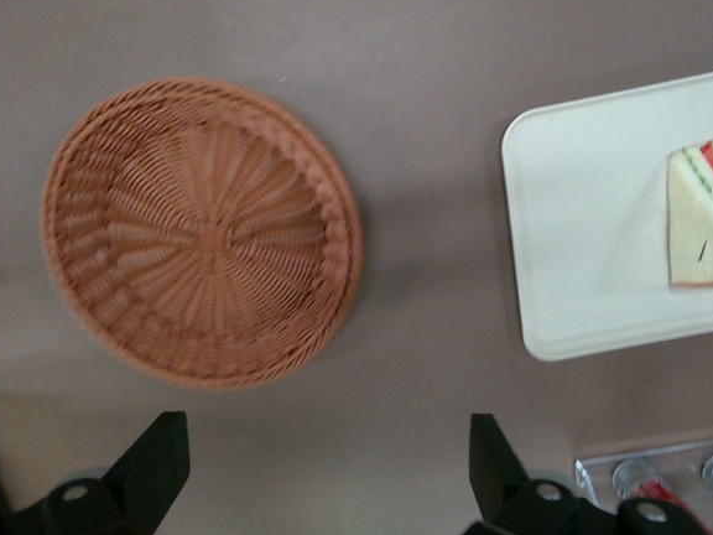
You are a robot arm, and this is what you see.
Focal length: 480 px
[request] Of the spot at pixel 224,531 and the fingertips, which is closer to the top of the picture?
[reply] The fingertips are nearer the top of the picture than the spot at pixel 224,531.
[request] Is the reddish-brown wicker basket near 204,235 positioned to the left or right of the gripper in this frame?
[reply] My answer: left.
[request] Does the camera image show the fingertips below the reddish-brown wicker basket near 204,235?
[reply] Yes.
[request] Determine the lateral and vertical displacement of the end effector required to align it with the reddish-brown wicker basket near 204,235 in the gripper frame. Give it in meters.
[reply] You'd move 0.150 meters left and 0.029 meters up.
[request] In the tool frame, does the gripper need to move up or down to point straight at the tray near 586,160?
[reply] The gripper should go up.
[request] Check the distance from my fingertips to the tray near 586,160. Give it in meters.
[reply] It measures 0.411 meters.
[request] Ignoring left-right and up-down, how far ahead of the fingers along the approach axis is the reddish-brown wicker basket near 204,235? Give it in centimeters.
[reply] 32.8 centimeters more.
